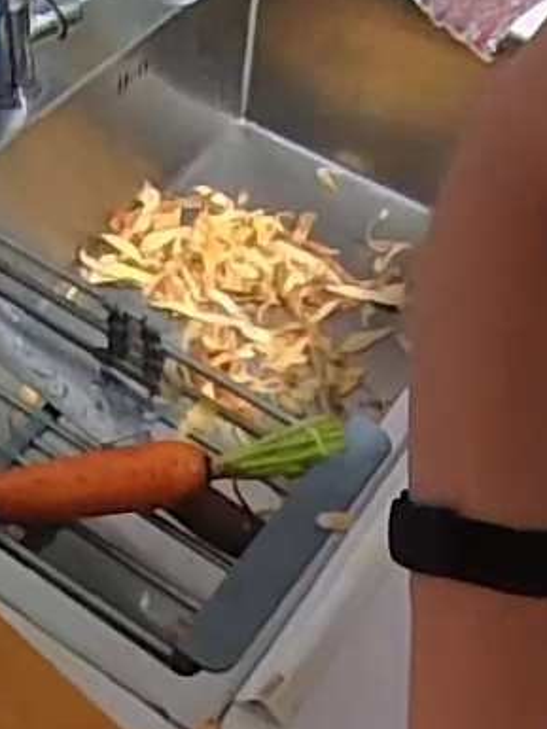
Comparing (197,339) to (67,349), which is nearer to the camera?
(67,349)

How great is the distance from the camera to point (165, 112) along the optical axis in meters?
1.074

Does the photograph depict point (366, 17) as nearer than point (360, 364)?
No

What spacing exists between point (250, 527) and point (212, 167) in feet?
1.601

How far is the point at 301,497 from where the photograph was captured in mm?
617

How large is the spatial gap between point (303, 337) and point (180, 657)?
447mm

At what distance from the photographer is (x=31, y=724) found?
0.492 metres

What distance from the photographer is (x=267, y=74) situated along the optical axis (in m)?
1.092

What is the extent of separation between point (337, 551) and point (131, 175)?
60.6 centimetres

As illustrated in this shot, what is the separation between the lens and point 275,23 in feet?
3.474

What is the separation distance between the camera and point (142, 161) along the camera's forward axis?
108.2 cm

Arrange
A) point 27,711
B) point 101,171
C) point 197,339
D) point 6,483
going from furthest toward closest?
point 101,171
point 197,339
point 6,483
point 27,711

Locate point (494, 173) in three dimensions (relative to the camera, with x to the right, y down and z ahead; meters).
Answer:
(0.062, -0.054, 0.307)

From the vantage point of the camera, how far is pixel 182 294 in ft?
3.190

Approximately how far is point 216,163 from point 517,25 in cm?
30.5

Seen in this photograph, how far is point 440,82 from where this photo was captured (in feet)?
3.788

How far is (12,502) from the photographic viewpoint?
64.5 centimetres

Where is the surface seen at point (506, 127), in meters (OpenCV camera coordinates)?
(0.065, -0.067, 0.305)

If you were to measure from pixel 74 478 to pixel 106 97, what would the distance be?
1.623ft

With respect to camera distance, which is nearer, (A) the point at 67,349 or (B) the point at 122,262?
(A) the point at 67,349

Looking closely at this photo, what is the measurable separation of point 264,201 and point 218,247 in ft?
0.293

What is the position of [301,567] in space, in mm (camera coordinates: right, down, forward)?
(15, 113, 590)

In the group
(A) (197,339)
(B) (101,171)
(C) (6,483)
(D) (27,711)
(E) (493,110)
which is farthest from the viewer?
(B) (101,171)
